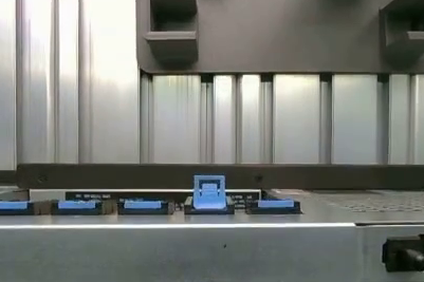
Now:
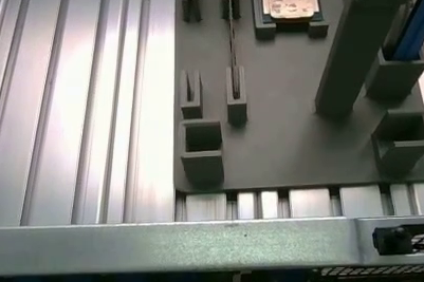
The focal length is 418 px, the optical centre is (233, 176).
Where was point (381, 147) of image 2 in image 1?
[389, 31]
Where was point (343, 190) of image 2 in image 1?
[336, 78]
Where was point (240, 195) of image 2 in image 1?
[217, 78]
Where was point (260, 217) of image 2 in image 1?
[239, 106]
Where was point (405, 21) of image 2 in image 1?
out of view
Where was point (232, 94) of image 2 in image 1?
out of view
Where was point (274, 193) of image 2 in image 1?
[256, 77]
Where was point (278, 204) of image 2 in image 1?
[260, 90]
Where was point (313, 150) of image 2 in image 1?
[307, 26]
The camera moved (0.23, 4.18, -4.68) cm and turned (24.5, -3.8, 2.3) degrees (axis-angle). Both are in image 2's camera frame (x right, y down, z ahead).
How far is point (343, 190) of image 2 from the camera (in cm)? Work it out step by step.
In image 1: (336, 78)
Lens distortion: small
Corrected for the turn = (336, 78) rotated by (-24.5, 3.8, -2.3) degrees = (365, 255)
Shift in y = 255 − 190 = 65 px
Pixels from centre = 255 − 176 = 79 px
Depth = (focal length × move down − pixels from centre × move ahead) ÷ shift = (418 × 4.18 − 79 × (-4.68)) ÷ 65 = (1747.24 − (-369.72)) ÷ 65 = 2116.96 ÷ 65 = 32.6 cm
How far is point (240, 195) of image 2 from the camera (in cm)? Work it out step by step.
In image 1: (217, 78)
Lens distortion: small
Corrected for the turn = (217, 78) rotated by (-24.5, 3.8, -2.3) degrees = (245, 260)
Shift in y = 260 − 195 = 65 px
Pixels from centre = 260 − 176 = 84 px
Depth = (focal length × move down − pixels from centre × move ahead) ÷ shift = (418 × 4.18 − 84 × (-4.68)) ÷ 65 = (1747.24 − (-393.12)) ÷ 65 = 2140.36 ÷ 65 = 32.9 cm
